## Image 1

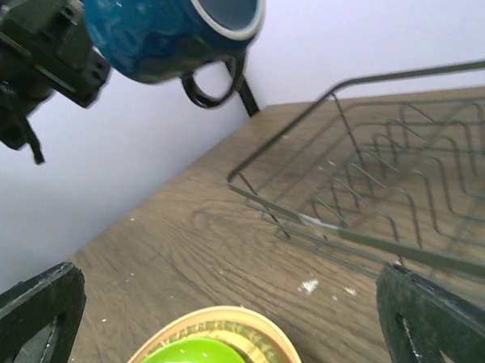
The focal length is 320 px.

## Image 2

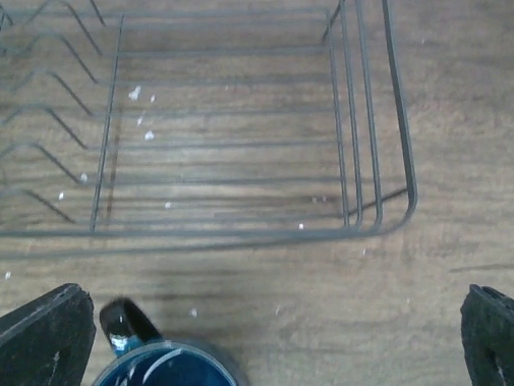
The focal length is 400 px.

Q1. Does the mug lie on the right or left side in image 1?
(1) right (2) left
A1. (2)

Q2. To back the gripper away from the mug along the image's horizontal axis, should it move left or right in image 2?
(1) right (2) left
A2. (1)

